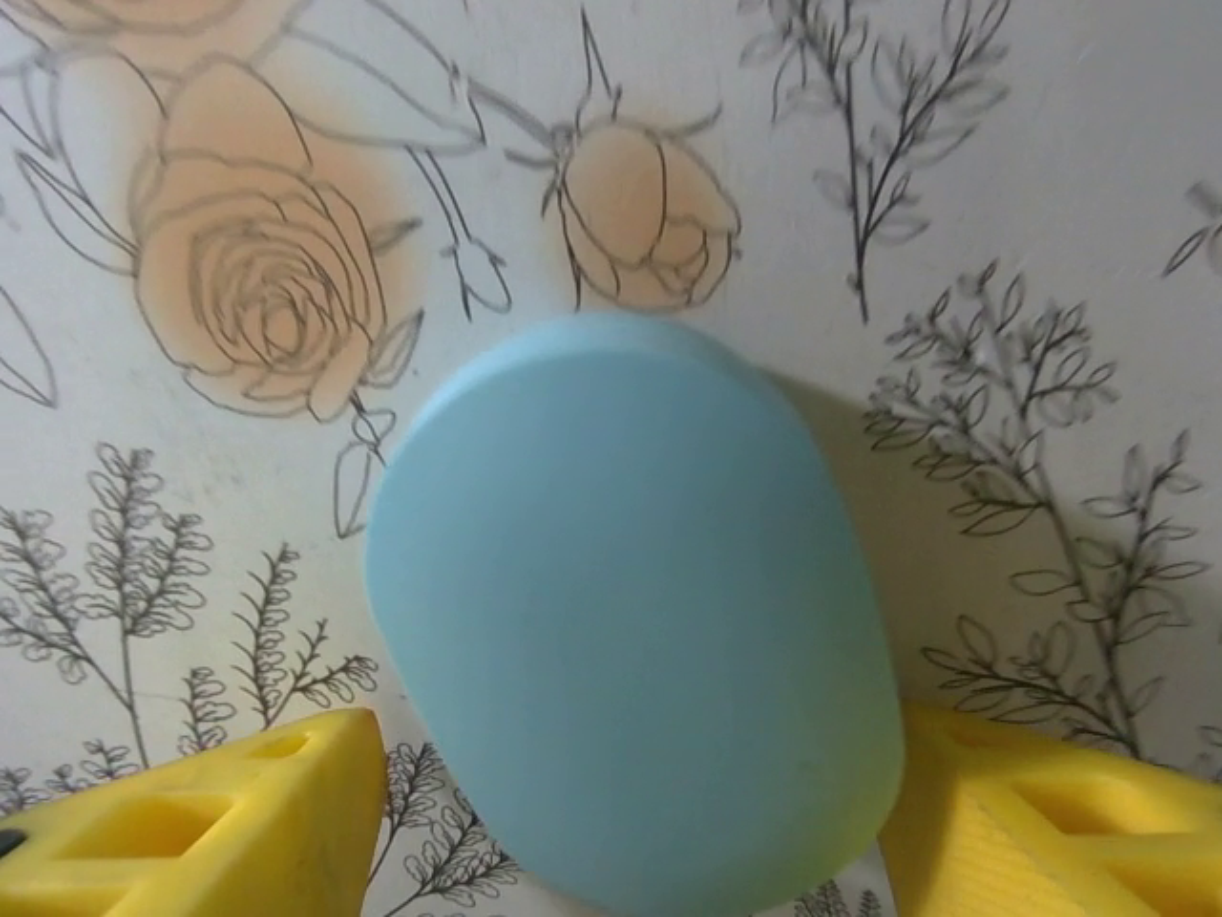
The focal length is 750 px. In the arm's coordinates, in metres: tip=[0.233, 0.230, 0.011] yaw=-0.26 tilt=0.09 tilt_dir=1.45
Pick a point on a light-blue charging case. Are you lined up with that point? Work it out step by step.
Light-blue charging case: at (625, 612)
Going straight down, the gripper lands at: (626, 742)
Offset right in the image: about 0.001 m
Offset up in the image: about 0.029 m
Image right, in the arm's axes = (cos(yaw), sin(yaw)) = (cos(-0.26), sin(-0.26)) = (0.966, -0.257)
Image up, in the arm's axes = (-sin(yaw), cos(yaw)) = (0.257, 0.966)
Move = offset right * image right + offset up * image up = 0.001 * (0.966, -0.257) + 0.029 * (0.257, 0.966) = (0.008, 0.028) m
Target = tip + move = (0.233, 0.230) + (0.008, 0.028) = (0.241, 0.258) m
Distance to move = sqrt(0.008^2 + 0.028^2) = 0.029 m
Lined up (within 0.02 m)? 0.029 >= 0.02, so no
